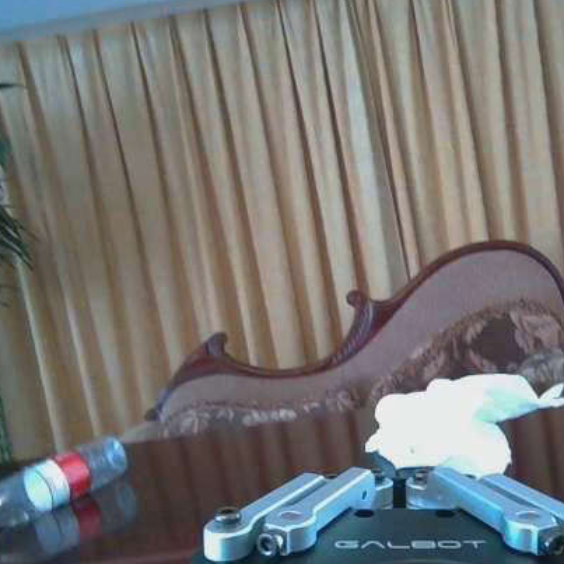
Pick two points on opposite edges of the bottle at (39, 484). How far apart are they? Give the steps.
True size ≈ 6.2 cm
Endpoints: (30, 466), (51, 509)
Apparent size = √((51 - 30)² + (509 - 466)²) = 48 px
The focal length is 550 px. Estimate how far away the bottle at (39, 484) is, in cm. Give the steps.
Depth = focal length · true size / apparent size = 550 · 6.2 / 48 = 71.0 cm
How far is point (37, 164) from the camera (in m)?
2.59
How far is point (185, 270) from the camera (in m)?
2.67
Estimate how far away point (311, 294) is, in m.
2.66
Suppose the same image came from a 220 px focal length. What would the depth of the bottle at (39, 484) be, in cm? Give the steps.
Depth = focal length · true size / apparent size = 220 · 6.2 / 48 = 28.4 cm
